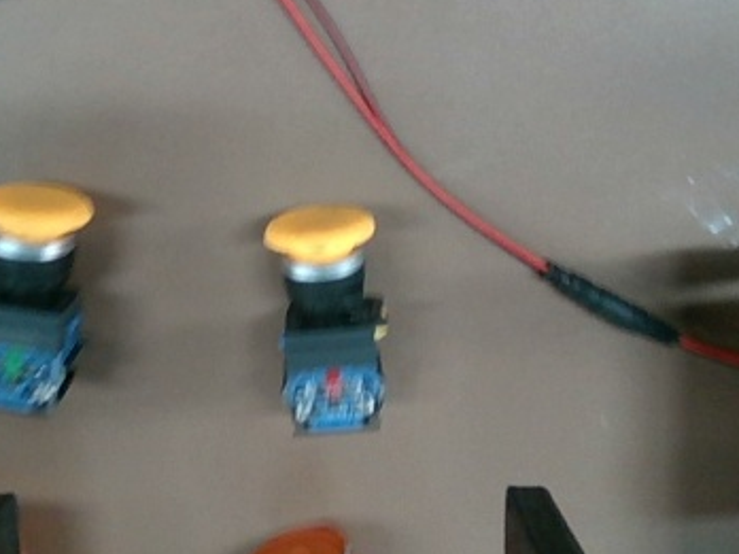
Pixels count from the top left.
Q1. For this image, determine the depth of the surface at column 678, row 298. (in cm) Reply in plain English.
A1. The distance between the lens and the surface at column 678, row 298 is 32.7 centimeters.

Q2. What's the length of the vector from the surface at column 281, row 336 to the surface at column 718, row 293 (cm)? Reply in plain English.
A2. The vector from the surface at column 281, row 336 to the surface at column 718, row 293 has a length of 17.0 centimeters.

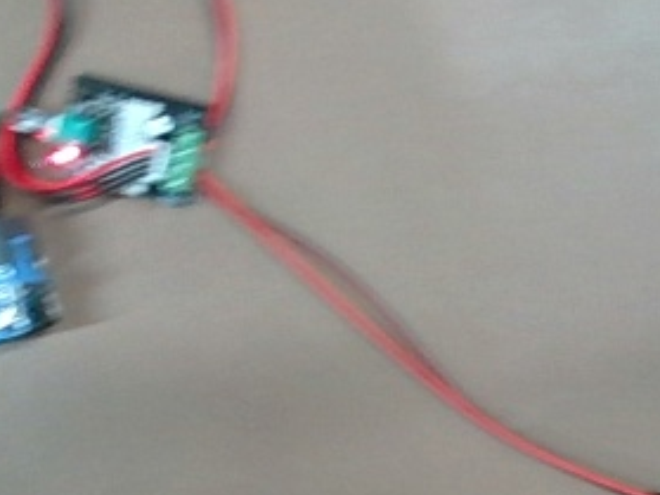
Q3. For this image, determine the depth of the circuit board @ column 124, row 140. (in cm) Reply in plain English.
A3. The distance between the lens and the circuit board @ column 124, row 140 is 30.7 centimeters.

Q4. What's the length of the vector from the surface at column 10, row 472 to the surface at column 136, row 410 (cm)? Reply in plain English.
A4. The vector from the surface at column 10, row 472 to the surface at column 136, row 410 has a length of 5.1 centimeters.

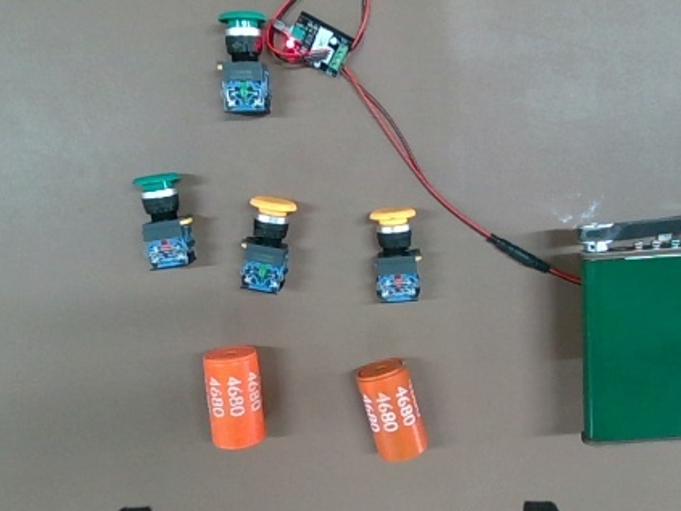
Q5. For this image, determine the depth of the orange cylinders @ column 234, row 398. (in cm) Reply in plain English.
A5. The distance between the lens and the orange cylinders @ column 234, row 398 is 53.0 centimeters.

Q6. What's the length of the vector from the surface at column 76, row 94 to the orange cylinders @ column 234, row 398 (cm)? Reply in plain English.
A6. The vector from the surface at column 76, row 94 to the orange cylinders @ column 234, row 398 has a length of 29.2 centimeters.

